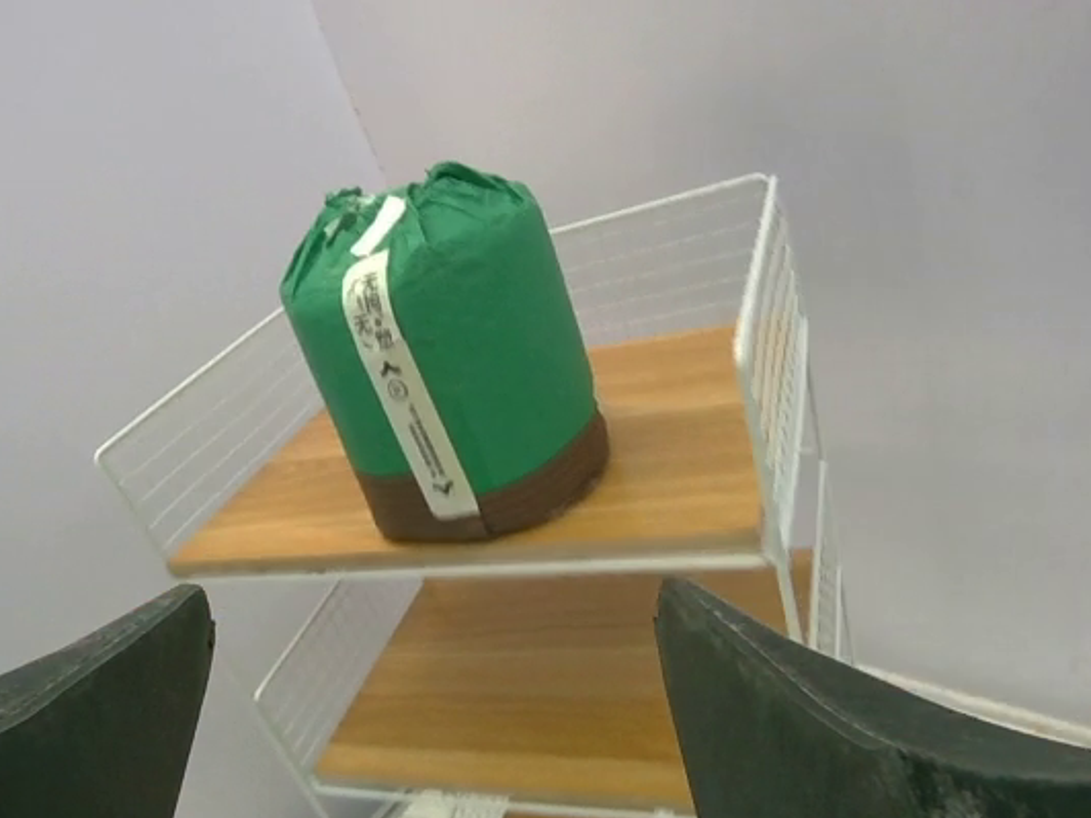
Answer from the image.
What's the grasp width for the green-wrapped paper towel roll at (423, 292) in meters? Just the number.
0.104
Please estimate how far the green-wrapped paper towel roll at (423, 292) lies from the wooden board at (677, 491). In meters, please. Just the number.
0.123
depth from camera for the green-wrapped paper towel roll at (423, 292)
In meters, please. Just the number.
0.275
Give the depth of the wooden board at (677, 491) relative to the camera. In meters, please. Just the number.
0.310
